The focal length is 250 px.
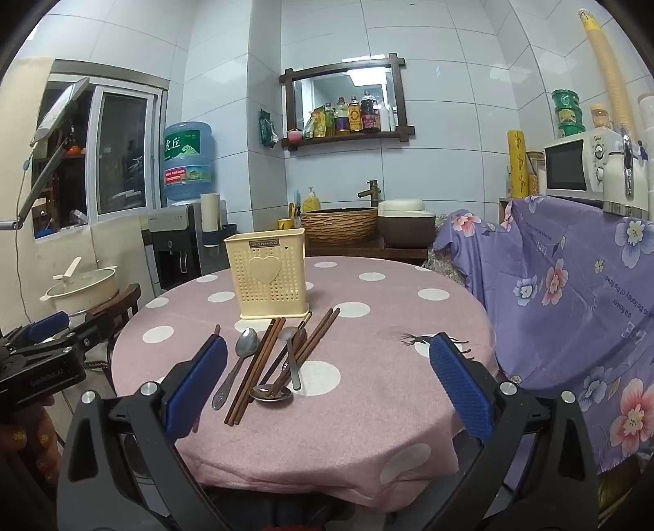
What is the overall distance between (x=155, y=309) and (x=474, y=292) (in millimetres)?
996

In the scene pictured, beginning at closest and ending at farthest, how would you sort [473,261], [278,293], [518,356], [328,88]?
[278,293] → [518,356] → [473,261] → [328,88]

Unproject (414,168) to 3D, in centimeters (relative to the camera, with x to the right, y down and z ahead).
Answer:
(47.9, -52.7, 126.6)

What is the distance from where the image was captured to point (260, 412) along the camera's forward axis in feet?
0.756

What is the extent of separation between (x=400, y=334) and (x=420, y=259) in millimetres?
645

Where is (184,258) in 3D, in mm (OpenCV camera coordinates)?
(-654, -24, 1022)

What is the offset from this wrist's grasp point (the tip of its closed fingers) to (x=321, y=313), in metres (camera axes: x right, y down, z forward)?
(-0.012, 0.057, 0.338)

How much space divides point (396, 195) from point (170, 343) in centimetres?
128.6

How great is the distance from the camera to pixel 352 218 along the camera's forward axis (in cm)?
102.6

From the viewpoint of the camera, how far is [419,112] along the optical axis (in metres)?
1.160

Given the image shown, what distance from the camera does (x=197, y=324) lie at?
1.412ft

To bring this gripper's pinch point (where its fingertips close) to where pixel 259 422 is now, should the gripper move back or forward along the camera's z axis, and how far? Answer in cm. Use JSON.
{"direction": "forward", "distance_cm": 8.6}

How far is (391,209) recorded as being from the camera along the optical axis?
0.910 metres

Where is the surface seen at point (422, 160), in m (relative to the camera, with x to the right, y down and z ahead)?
(0.524, -0.571, 1.239)

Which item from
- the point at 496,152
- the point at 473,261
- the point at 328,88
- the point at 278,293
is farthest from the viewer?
the point at 328,88

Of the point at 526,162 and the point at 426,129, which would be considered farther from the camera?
the point at 426,129

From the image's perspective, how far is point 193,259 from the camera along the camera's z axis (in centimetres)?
99.7

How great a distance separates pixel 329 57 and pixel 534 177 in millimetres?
1369

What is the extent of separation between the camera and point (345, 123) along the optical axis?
3.997 ft

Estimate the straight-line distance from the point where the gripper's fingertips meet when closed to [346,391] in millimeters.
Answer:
173

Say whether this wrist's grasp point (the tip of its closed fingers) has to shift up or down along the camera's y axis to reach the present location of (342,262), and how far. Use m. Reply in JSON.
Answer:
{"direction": "up", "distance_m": 0.040}

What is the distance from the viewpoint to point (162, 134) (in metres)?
1.040

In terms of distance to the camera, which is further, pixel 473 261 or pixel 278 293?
pixel 473 261

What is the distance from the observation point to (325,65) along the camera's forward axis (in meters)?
1.167

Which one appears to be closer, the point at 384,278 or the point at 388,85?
the point at 384,278

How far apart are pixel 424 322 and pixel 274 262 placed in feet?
0.902

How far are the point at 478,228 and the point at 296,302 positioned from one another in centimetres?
75.9
